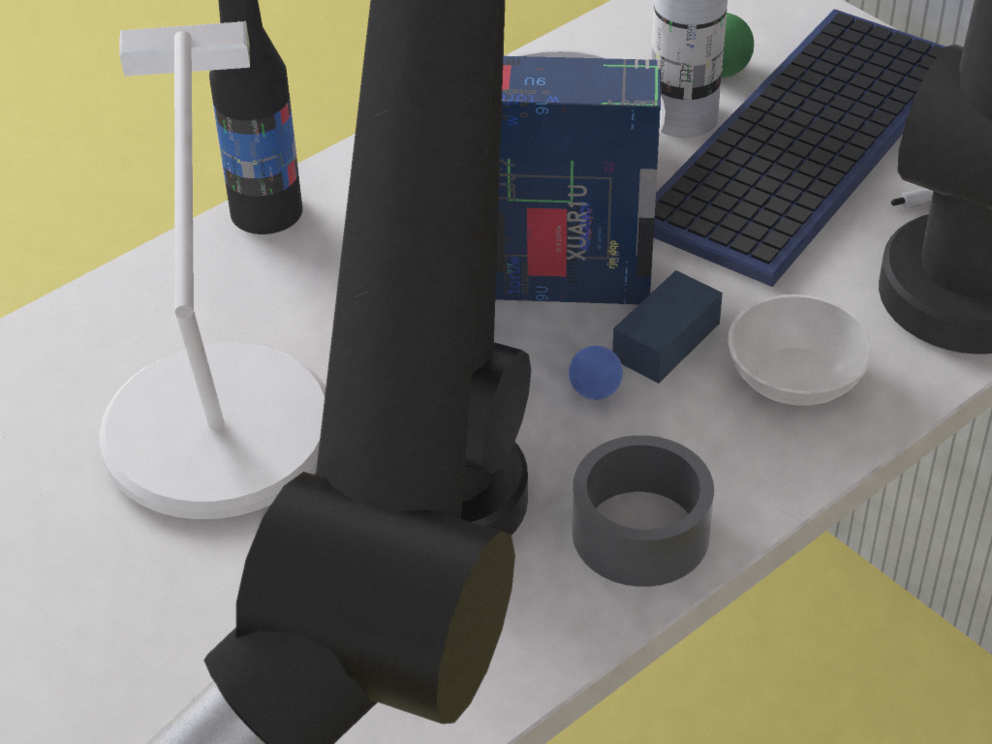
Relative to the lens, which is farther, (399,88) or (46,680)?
(46,680)

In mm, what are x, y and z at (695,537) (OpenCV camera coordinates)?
(132, 109, 1228)

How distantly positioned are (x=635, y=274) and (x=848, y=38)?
1.287ft

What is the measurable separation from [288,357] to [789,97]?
0.517 m

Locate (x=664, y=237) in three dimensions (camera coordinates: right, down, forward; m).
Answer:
(0.135, -0.108, 1.489)

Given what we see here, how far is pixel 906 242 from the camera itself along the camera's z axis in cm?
143.6

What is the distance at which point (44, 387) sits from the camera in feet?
4.556

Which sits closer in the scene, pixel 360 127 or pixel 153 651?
pixel 360 127

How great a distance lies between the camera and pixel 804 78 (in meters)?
1.621

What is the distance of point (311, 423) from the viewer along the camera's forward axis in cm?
133.2

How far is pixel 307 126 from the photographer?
9.315ft

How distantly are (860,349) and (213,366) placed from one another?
47.9 centimetres

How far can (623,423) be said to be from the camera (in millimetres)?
1352

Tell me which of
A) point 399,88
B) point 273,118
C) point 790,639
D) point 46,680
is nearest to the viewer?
point 399,88

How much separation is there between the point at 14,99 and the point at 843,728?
1644 mm

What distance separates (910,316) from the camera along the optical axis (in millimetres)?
1399

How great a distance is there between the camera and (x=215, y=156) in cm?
279.0
